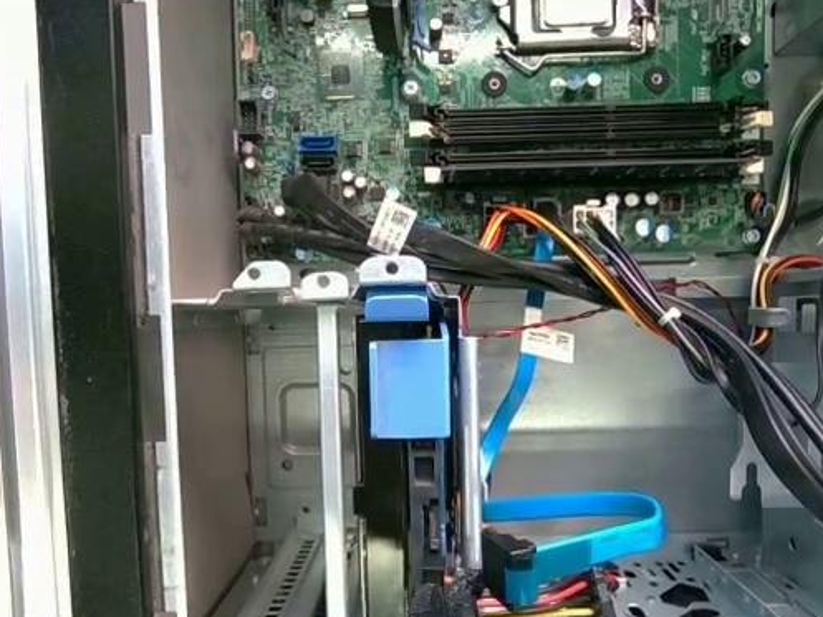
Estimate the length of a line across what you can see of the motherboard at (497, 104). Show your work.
Actual span ≈ 23.6 cm
Edges: (239, 104), (764, 104)
Span in the image = 764 - 239 = 525 px
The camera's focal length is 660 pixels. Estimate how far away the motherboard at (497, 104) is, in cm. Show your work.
Distance from the camera = focal length * actual span / span in the image = 660 * 23.6 / 525 = 29.7 cm
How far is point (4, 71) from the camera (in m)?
0.327
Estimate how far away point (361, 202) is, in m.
0.306
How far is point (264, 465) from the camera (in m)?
0.329
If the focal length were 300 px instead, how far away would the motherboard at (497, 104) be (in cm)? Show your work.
Distance from the camera = focal length * actual span / span in the image = 300 * 23.6 / 525 = 13.5 cm
